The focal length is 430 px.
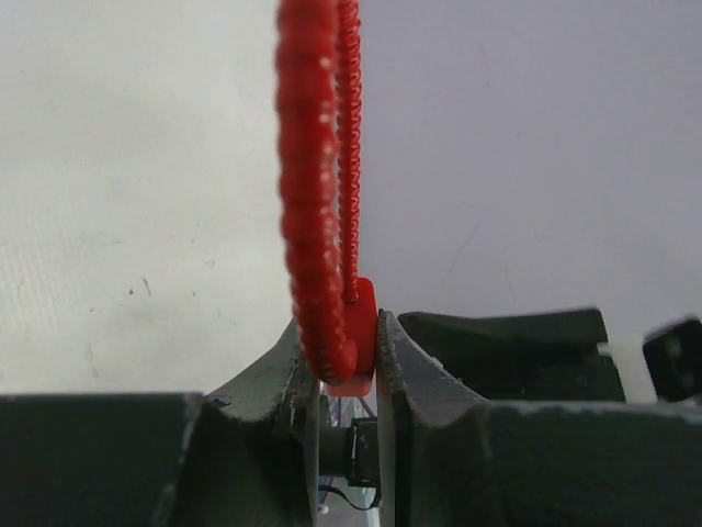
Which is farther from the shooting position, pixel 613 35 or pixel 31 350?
pixel 613 35

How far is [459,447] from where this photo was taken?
4.2cm

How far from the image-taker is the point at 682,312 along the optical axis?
69.9cm

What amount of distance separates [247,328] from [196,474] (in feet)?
1.414

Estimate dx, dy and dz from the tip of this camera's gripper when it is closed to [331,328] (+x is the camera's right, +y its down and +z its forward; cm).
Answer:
(-0.3, -0.8, -7.5)

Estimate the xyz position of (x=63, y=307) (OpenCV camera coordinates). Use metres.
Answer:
(-0.171, 0.024, 0.253)

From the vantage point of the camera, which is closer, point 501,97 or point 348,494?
point 348,494

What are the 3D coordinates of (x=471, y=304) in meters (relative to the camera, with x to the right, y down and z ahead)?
(0.217, 0.067, 0.782)

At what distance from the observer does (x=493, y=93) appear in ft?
2.343

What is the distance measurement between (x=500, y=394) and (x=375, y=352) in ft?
0.555

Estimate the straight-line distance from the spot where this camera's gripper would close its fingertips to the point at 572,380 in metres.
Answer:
0.167

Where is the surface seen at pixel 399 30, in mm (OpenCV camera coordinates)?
(83, -407, 732)

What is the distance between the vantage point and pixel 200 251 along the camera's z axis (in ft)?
1.266

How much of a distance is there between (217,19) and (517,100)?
492 millimetres

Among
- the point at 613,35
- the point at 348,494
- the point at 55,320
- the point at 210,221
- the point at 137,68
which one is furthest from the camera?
the point at 613,35

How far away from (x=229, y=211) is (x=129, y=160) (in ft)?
0.439

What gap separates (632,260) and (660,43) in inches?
13.09

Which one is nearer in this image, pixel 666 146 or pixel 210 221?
pixel 210 221

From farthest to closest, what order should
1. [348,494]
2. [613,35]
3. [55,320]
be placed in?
1. [613,35]
2. [348,494]
3. [55,320]

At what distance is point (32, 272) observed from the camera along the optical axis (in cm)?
23.6

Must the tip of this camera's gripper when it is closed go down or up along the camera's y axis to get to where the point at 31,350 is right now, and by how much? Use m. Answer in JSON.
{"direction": "down", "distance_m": 0.027}

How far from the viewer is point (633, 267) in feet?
2.313

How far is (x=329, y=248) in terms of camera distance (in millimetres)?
65

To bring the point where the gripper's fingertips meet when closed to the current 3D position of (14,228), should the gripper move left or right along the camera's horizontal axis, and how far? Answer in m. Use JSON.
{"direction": "left", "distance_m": 0.181}

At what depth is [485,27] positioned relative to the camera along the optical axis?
0.700m

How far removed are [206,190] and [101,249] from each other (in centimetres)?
13.7

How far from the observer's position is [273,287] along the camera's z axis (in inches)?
20.57
